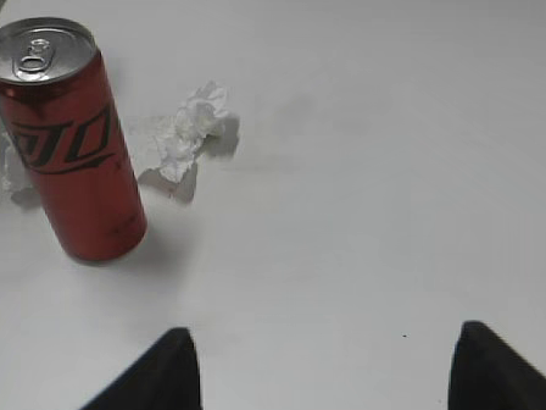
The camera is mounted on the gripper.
[request] What is the length of the red can near (44,70) at its widest or tallest, whichever is longer?
[reply] It's about 14.2 cm long.
[request] Planning a pinch grasp on the red can near (44,70): how wide is it?
[reply] About 5.2 cm across.
[request] If I'm looking through this camera, how far away is the red can near (44,70)?
[reply] 27.7 cm.
